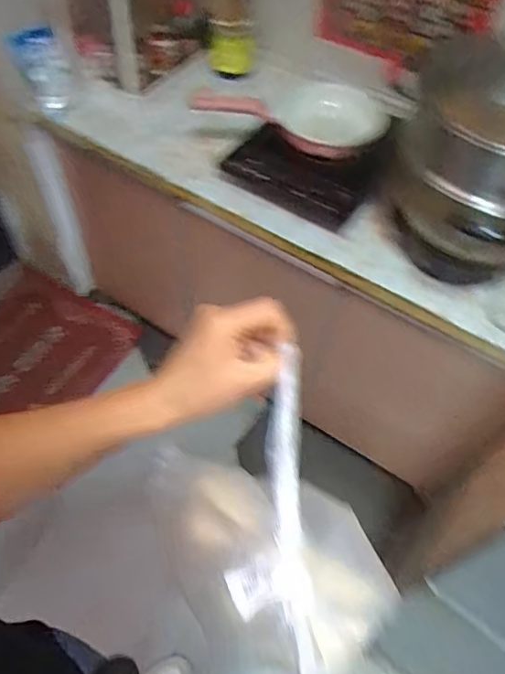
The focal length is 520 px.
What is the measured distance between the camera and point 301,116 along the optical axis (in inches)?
43.78

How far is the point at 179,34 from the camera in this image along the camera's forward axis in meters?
1.208

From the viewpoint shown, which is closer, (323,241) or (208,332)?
(208,332)

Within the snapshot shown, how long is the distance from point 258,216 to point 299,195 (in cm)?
10.1

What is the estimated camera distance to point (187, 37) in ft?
3.979

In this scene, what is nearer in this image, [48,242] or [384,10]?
[384,10]

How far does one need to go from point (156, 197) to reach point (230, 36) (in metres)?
0.384

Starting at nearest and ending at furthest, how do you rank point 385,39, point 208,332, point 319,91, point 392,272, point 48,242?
point 208,332 → point 392,272 → point 319,91 → point 385,39 → point 48,242

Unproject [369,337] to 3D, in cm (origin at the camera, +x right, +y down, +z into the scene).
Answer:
(27.4, 0.2, 123.2)

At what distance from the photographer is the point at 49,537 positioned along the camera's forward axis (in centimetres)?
128.8

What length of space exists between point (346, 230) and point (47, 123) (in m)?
0.674

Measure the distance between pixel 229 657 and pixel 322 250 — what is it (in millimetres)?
964

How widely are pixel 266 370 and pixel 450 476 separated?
1.065 metres

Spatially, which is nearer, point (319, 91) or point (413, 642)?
point (319, 91)

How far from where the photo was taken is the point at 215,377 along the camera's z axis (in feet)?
1.160

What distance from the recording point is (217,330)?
0.351 meters

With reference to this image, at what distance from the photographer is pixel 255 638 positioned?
4.045 ft

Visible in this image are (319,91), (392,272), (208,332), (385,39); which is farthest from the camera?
(385,39)

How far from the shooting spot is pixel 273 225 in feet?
3.479

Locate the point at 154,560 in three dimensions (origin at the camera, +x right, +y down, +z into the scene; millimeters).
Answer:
(-238, 541, 1269)

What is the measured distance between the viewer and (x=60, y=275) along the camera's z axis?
1698 millimetres

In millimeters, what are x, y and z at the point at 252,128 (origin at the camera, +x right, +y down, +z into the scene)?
(1, -419, 1050)

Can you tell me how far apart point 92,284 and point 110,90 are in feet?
2.303
